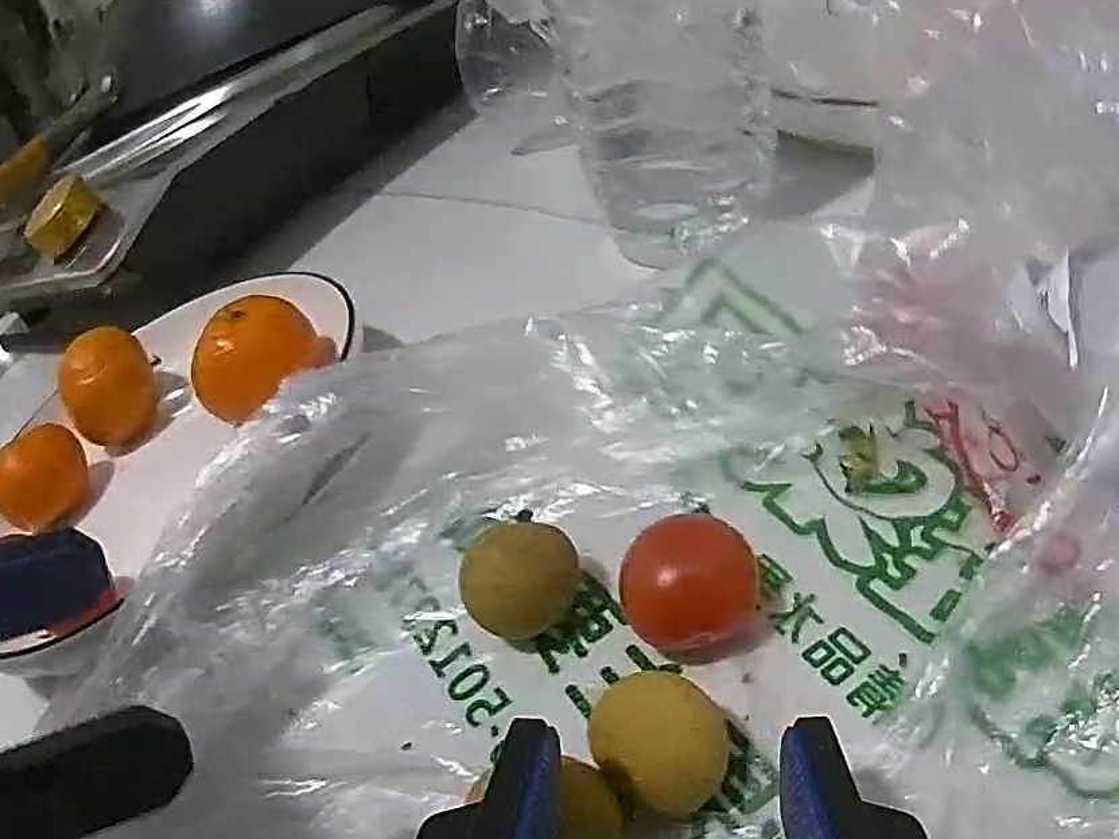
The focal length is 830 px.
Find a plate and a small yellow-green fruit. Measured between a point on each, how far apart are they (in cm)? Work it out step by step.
Plate: at (136, 484), depth ≈ 25.0 cm
Small yellow-green fruit: at (660, 738), depth ≈ 13.5 cm
Difference in the image plane ≈ 19.3 cm
Depth difference = 25.0 - 13.5 = 11.5 cm
Straight-line distance = √(difference in the image plane² + depth difference²) = √(19.3² + 11.5²) = 22.5 cm
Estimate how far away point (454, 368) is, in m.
0.20
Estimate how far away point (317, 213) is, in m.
0.41
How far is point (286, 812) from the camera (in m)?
0.16
